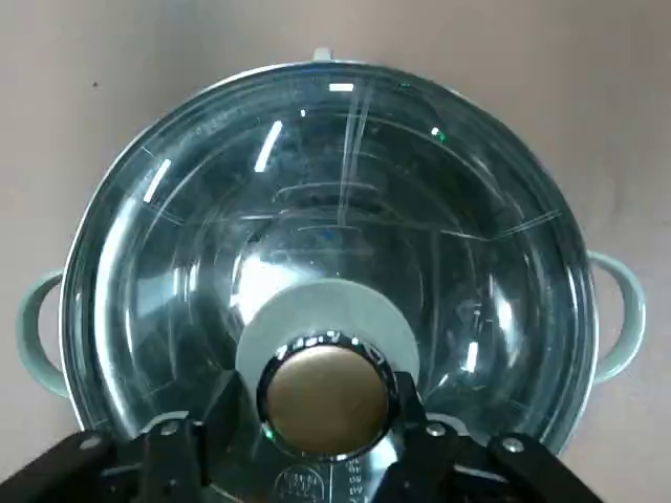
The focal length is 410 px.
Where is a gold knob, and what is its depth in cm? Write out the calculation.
Position in the image: (327, 406)
Edges: (266, 401), (387, 401)
Span in pixels = 387 - 266 = 121 px
Actual span: about 3.7 cm
Distance from the camera = focal length * actual span / span in pixels = 410 * 3.7 / 121 = 12.5 cm
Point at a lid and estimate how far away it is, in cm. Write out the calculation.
Position in the image: (299, 178)
Edges: (64, 281), (589, 281)
Span in pixels = 589 - 64 = 525 px
Actual span: about 22.8 cm
Distance from the camera = focal length * actual span / span in pixels = 410 * 22.8 / 525 = 17.8 cm
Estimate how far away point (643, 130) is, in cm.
30.6
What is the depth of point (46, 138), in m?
0.306
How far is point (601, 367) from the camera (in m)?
0.196
